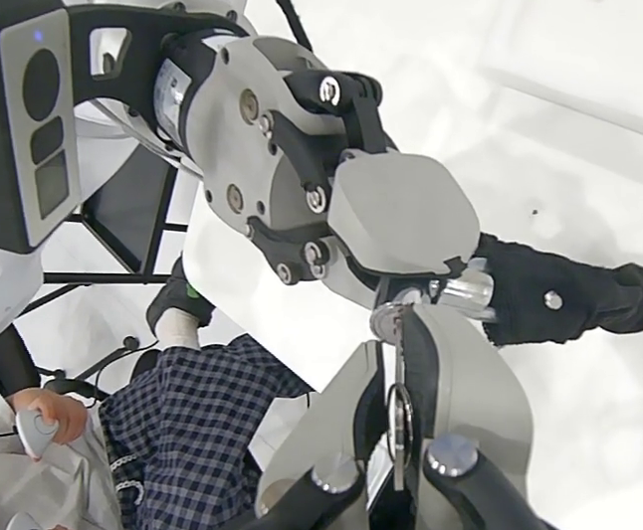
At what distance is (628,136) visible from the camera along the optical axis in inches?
14.11

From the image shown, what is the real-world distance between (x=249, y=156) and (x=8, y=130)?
8.3 cm

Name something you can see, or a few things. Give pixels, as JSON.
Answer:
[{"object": "key", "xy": [399, 422]}]

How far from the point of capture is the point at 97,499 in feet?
2.729

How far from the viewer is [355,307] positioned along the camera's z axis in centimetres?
54.1

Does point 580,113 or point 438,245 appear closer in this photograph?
point 438,245

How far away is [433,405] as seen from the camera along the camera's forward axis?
94mm

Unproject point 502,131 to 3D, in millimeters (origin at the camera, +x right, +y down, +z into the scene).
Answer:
(161, -125, 432)

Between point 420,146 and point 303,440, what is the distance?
1.434 ft

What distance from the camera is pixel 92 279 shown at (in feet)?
3.644

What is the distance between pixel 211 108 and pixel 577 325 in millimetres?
170

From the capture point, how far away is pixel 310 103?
0.178 metres

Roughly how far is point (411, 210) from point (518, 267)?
4.8 cm

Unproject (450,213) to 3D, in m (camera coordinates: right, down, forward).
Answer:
(0.043, -0.019, 0.164)

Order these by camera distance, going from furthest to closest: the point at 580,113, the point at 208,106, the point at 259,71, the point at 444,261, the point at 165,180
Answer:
the point at 165,180 > the point at 580,113 > the point at 208,106 > the point at 259,71 > the point at 444,261

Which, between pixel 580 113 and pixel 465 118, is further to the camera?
pixel 465 118

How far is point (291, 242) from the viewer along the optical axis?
0.201 meters

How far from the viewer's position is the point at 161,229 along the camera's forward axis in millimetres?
1136
